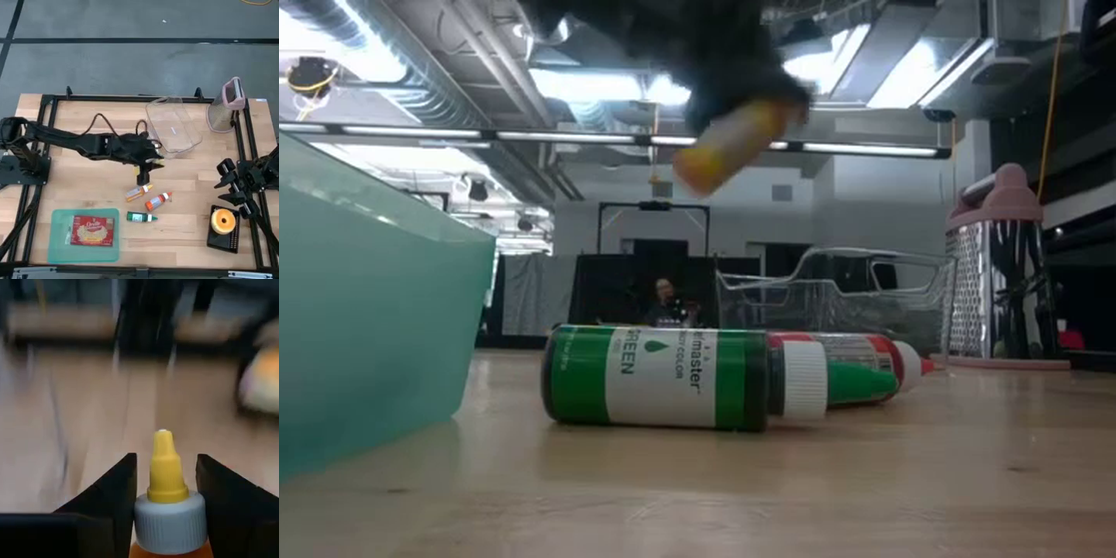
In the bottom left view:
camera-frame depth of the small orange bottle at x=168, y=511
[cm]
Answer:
8.2 centimeters
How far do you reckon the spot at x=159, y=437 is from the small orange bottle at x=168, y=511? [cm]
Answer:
2.9 centimeters
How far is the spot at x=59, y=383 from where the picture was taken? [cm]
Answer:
43.4 centimeters
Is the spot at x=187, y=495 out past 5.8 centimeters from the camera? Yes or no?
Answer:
Yes
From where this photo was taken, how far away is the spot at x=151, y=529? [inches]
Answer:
3.2 inches
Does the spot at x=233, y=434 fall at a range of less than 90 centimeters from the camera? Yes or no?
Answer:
Yes
